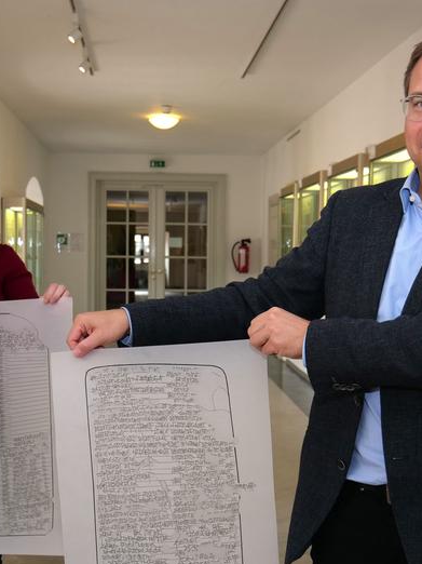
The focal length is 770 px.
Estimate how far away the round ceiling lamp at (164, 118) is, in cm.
865.6
